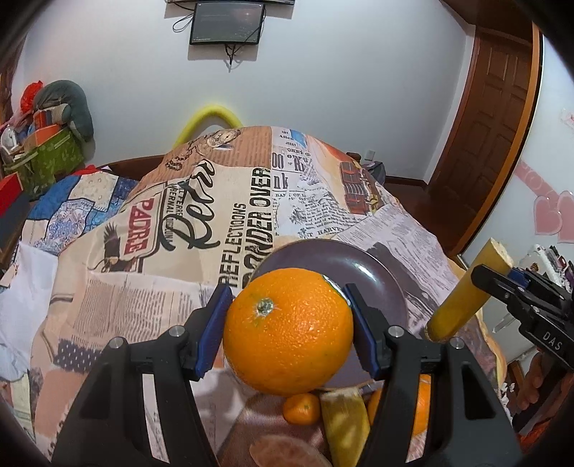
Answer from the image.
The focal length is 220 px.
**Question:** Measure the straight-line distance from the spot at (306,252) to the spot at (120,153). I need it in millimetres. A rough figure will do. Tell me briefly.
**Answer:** Roughly 1534 mm in a straight line.

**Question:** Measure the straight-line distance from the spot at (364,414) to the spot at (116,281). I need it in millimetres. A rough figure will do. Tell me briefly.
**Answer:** Roughly 298 mm in a straight line.

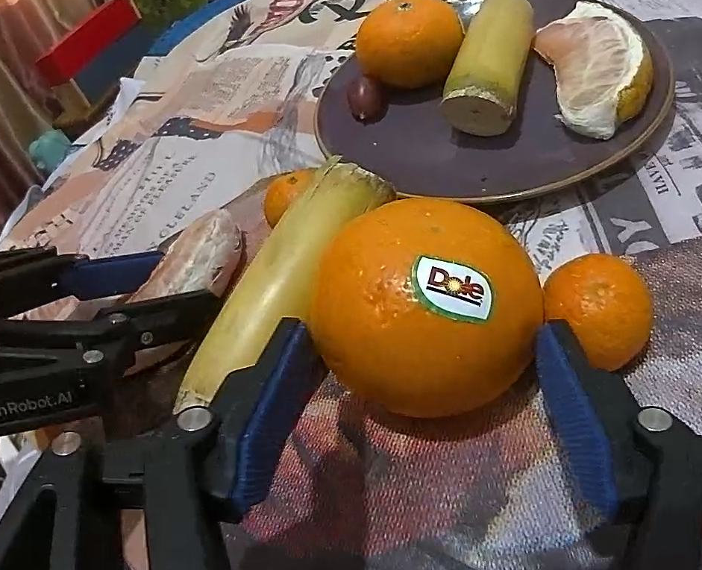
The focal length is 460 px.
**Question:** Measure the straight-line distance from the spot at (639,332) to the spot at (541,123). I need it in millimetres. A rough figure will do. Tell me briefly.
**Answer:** Roughly 126 mm in a straight line.

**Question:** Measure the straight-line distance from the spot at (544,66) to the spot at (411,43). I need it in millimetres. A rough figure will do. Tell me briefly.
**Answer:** Roughly 77 mm in a straight line.

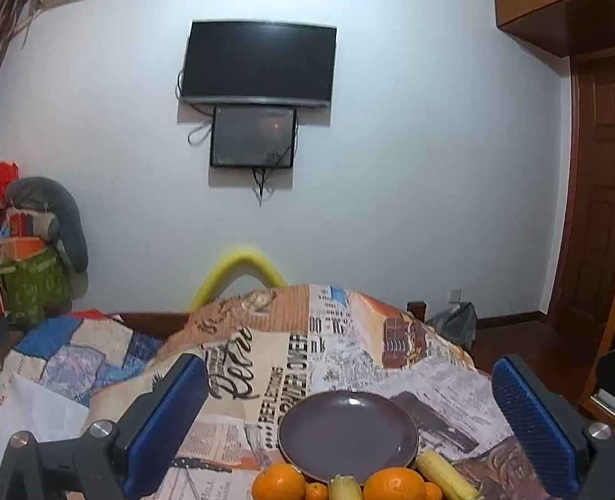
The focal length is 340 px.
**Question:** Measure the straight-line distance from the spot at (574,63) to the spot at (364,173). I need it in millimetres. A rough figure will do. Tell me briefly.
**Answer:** Roughly 1829 mm in a straight line.

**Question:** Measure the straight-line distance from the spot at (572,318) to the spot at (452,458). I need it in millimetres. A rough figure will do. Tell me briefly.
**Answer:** Roughly 2152 mm in a straight line.

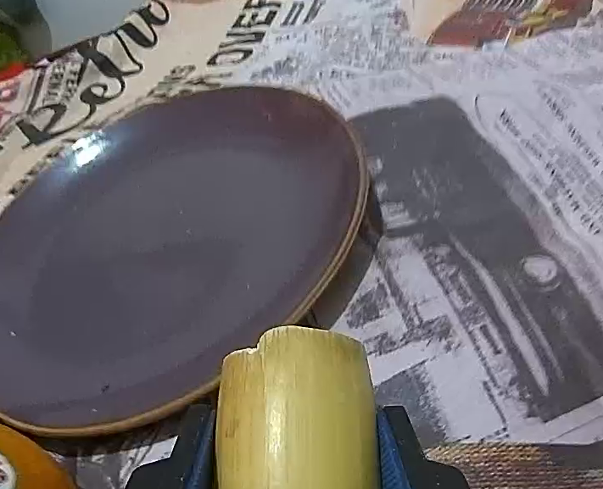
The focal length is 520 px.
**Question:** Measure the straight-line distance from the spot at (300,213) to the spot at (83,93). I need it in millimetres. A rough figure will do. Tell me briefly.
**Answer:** Roughly 341 mm in a straight line.

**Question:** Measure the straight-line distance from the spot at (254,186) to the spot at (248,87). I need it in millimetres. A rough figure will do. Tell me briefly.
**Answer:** Roughly 73 mm in a straight line.

